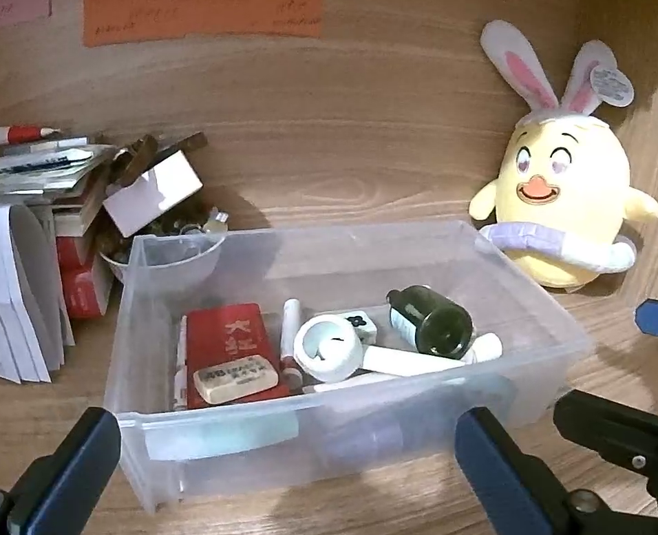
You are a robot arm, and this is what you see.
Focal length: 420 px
how far is it the dark green bottle at <433, 320> to the eraser at <235, 381> -> 12.8 cm
how far is it the red packet at <230, 334> to the spot at pixel <58, 317> -> 12.8 cm
how far is it the spot at pixel <491, 31> to the spot at pixel <210, 359> -> 39.9 cm
